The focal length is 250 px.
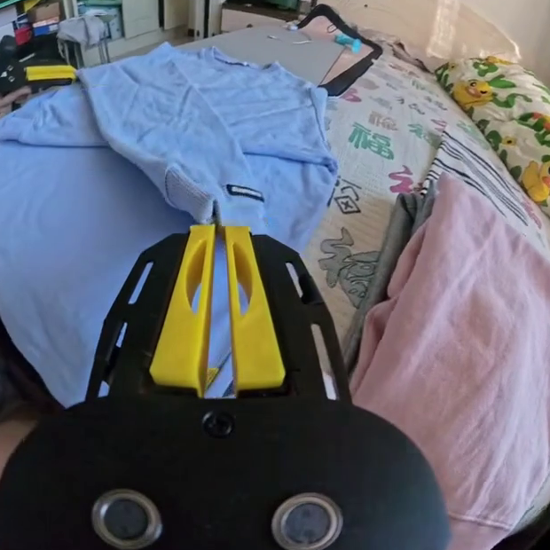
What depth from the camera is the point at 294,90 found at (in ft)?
1.509

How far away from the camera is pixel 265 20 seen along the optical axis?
118.1cm

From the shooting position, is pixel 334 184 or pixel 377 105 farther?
pixel 377 105

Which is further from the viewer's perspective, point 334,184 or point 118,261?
point 334,184

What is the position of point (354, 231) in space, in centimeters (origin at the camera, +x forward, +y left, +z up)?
(33.0, -10.7, 5.5)

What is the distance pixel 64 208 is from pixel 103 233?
0.240ft

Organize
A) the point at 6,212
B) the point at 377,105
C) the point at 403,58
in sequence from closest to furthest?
the point at 6,212 → the point at 377,105 → the point at 403,58

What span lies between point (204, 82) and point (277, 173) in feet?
1.026

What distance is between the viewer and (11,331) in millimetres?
160

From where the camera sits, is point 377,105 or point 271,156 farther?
point 377,105

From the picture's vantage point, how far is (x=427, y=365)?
0.184 m

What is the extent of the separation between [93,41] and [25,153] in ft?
4.693

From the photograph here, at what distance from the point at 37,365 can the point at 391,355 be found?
32.0 centimetres

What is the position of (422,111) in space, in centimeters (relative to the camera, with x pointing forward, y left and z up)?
(65.8, -52.4, 49.9)

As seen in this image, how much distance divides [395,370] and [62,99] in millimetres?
630

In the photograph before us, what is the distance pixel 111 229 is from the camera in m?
0.228

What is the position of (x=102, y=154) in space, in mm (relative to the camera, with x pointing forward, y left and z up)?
(264, 236, 163)

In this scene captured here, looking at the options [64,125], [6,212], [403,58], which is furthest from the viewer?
[403,58]

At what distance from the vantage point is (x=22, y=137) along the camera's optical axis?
21.9 cm

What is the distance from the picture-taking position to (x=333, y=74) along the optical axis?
0.623 metres

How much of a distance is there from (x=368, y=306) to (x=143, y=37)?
9.565ft

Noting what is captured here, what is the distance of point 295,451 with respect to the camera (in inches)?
1.91

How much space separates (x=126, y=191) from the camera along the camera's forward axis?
252mm
